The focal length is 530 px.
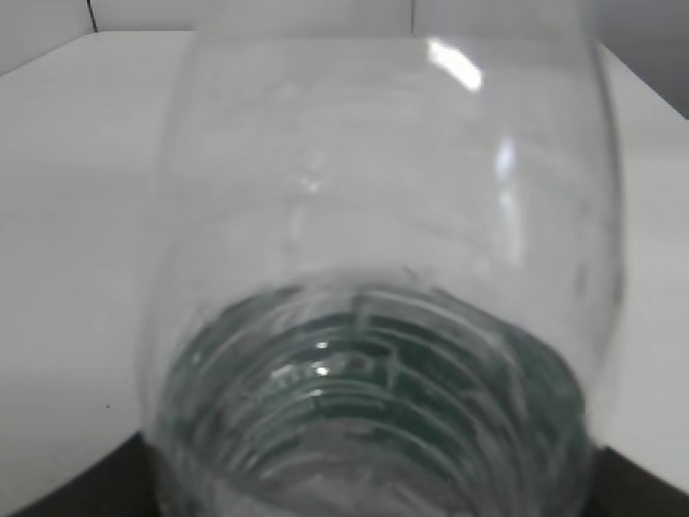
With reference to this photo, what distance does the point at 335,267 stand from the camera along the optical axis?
246 mm

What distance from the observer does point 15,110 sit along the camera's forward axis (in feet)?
1.371

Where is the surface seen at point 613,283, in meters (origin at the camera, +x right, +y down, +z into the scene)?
(0.120, 0.019, 0.239)

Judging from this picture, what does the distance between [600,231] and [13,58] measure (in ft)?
1.709

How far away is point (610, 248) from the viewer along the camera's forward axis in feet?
0.856

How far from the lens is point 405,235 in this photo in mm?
267

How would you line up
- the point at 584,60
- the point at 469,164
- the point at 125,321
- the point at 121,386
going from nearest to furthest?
the point at 121,386 < the point at 125,321 < the point at 469,164 < the point at 584,60

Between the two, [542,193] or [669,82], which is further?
[669,82]

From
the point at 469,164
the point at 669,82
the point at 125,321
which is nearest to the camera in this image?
the point at 125,321

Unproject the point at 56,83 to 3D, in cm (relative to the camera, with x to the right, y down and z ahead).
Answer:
(-25.2, -13.8, 46.8)

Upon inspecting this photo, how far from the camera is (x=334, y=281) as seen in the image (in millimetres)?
238

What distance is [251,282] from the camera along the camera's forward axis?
9.43 inches

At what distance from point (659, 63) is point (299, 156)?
46.3cm

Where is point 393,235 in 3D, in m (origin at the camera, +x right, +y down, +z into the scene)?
(0.025, -0.003, 0.267)

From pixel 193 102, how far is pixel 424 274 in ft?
0.895

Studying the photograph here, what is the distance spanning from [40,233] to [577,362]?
263 millimetres

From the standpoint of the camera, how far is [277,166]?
0.331 meters

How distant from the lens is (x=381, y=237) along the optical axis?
0.872 feet

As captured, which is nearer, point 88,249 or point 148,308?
point 148,308

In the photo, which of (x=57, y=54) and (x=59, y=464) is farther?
(x=57, y=54)

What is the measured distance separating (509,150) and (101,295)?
255mm

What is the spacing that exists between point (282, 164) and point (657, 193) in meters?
0.220

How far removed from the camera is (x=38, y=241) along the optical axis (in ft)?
0.895
